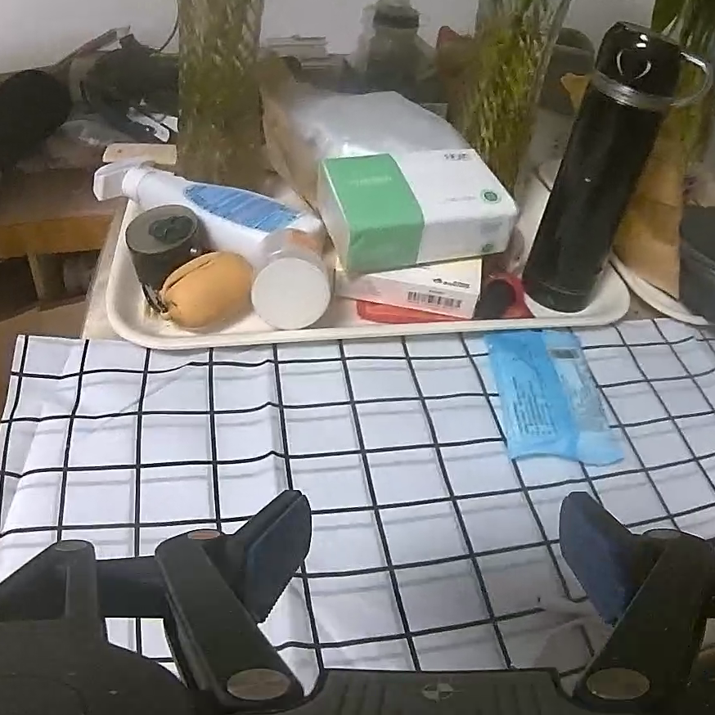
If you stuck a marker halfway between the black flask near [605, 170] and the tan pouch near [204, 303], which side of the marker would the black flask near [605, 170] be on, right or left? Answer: Right.
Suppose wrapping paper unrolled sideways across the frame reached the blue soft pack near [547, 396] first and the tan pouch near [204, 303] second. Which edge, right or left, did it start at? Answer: Right.
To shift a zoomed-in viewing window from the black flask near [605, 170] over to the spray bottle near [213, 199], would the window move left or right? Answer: Left.
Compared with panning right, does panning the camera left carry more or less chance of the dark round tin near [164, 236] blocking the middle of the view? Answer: More.
